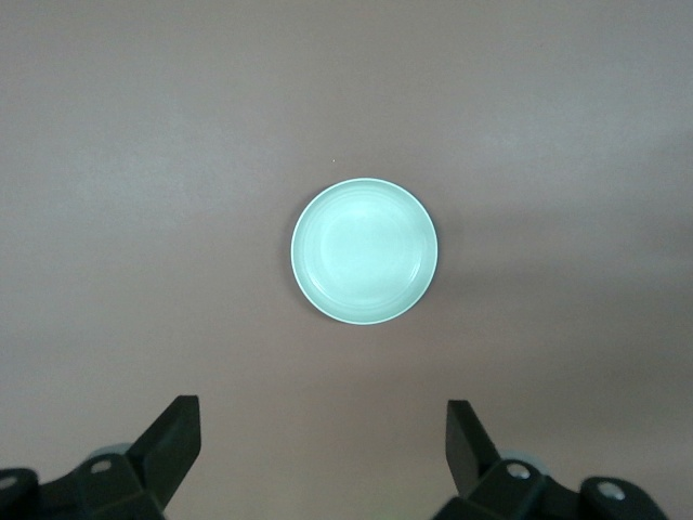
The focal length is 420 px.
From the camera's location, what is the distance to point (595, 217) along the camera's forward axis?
52.3 centimetres

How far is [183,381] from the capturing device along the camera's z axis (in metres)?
0.57

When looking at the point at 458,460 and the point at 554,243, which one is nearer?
the point at 458,460

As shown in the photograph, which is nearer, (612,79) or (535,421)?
(612,79)

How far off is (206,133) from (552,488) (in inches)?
20.30

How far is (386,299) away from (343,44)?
31.2cm

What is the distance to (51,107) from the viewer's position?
20.09 inches

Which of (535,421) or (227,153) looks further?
(535,421)

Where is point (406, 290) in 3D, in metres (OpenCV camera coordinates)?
(0.072, 0.032, 0.532)

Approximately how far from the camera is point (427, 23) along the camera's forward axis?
49.2 cm

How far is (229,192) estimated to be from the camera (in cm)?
52.4

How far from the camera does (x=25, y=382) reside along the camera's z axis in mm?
567

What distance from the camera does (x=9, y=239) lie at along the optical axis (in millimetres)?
531

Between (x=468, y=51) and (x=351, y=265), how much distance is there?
0.29m

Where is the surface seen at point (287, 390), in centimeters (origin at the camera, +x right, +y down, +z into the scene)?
(-8.3, 16.7, 56.2)

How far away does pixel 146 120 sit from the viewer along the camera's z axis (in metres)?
0.51

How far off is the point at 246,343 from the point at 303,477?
20.5 cm

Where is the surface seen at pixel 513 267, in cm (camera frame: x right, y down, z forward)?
(20.9, 0.2, 53.4)

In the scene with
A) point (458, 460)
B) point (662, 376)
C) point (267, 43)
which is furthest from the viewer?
point (662, 376)

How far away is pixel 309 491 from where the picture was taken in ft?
1.91

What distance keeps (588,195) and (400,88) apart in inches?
10.54

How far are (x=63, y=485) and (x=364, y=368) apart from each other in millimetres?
475

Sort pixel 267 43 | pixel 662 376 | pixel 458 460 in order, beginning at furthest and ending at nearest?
1. pixel 662 376
2. pixel 267 43
3. pixel 458 460
